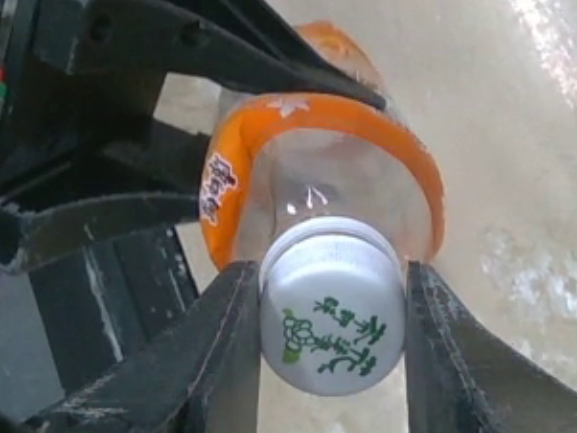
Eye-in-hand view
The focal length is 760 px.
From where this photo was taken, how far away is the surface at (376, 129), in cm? Roughly 18.6cm.
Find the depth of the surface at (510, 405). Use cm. 7.9cm, roughly.
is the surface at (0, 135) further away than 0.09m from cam yes
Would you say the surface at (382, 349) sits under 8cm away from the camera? no
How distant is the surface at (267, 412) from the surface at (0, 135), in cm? Close to 13.5cm.
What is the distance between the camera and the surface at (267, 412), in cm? About 9.3cm from the camera.
